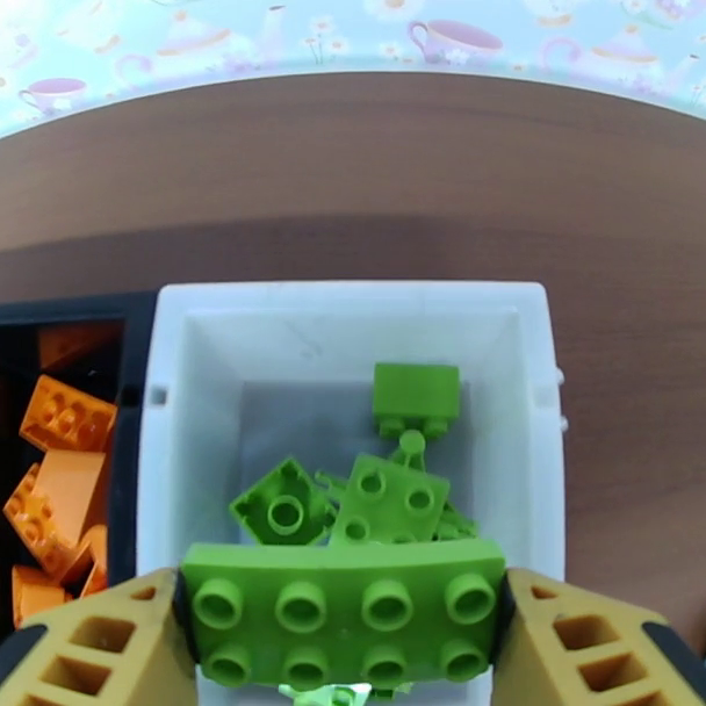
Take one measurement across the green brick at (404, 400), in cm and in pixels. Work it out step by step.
True size ≈ 3.1 cm
Edge pixels: (373, 400), (459, 400)
Size in pixels = 459 - 373 = 86 px
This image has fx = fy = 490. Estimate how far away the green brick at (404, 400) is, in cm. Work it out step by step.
Distance from the camera = focal length × true size / size in pixels = 490 × 3.1 / 86 = 17.7 cm
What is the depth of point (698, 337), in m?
0.212
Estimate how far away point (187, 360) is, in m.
0.142
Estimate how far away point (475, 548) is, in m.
0.083
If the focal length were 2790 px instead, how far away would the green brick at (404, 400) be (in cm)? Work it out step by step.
Distance from the camera = focal length × true size / size in pixels = 2790 × 3.1 / 86 = 100.6 cm
